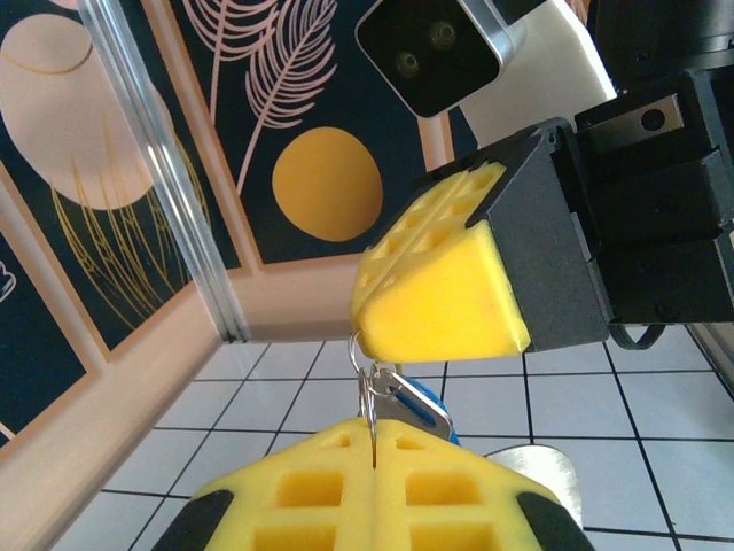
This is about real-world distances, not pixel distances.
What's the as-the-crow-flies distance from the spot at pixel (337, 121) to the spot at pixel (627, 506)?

56.4 centimeters

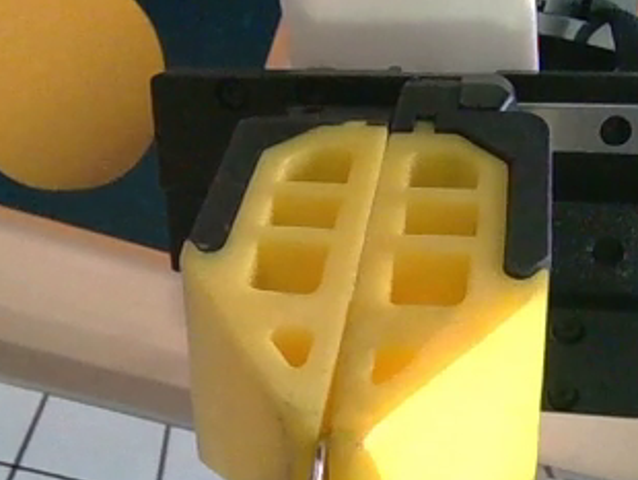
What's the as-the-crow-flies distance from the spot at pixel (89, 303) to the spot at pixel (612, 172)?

62.3 centimeters

